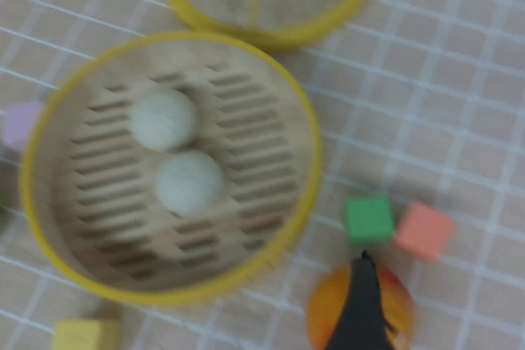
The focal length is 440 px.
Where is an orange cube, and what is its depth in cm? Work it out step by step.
Position in the image: (426, 226)
Endpoints: (400, 220), (445, 243)
Apparent size = sqrt((445 - 400)**2 + (243 - 220)**2) = 51 px
Actual size ~ 3.8 cm
Depth = focal length * actual size / apparent size = 440 * 3.8 / 51 = 32.8 cm
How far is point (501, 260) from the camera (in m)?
0.371
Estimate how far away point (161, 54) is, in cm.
38.5
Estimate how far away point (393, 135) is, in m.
0.408
